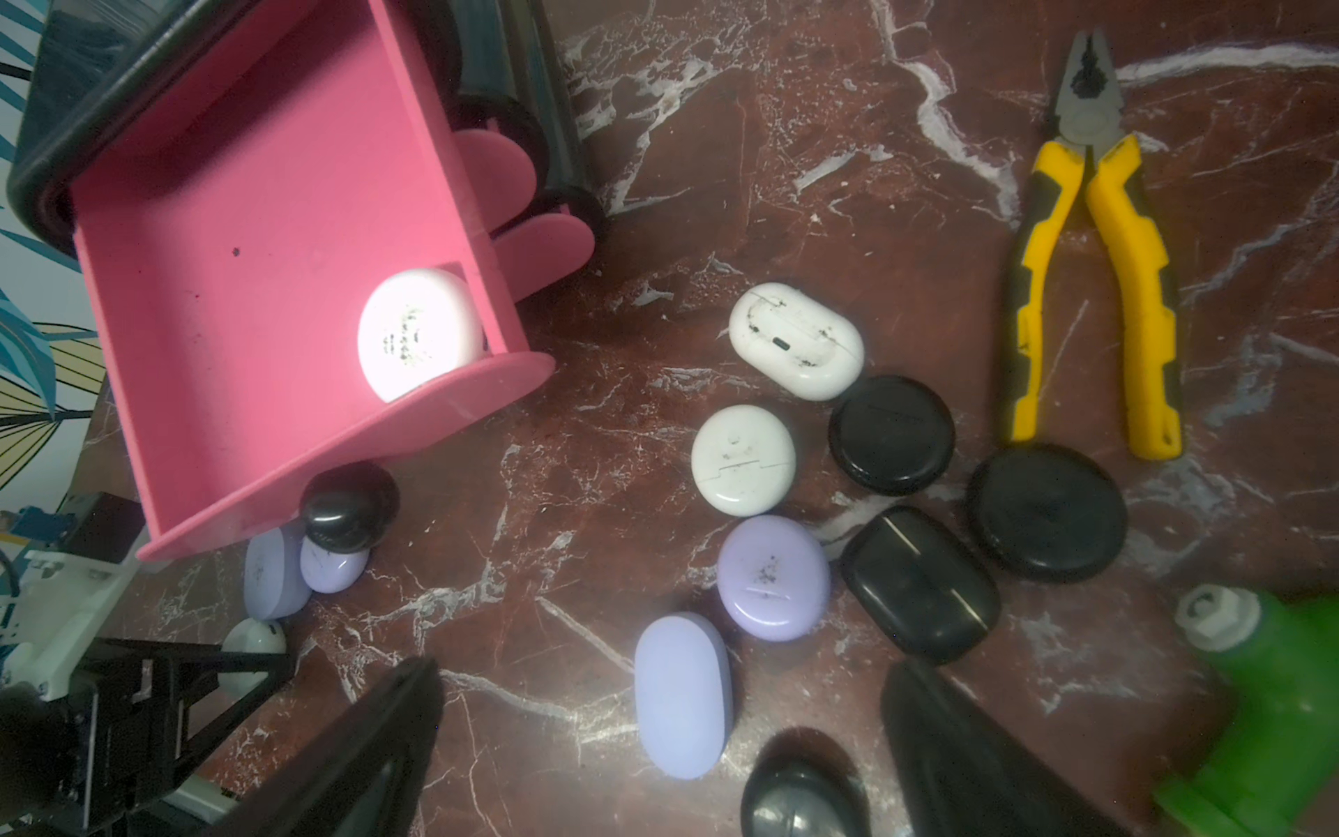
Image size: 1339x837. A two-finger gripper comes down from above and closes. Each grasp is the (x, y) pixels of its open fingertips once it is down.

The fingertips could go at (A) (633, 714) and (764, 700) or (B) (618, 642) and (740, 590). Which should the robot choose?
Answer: A

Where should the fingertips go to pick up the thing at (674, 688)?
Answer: [[632, 681], [759, 683]]

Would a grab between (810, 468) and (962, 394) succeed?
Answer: Yes

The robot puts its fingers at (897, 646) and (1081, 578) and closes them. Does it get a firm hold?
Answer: No

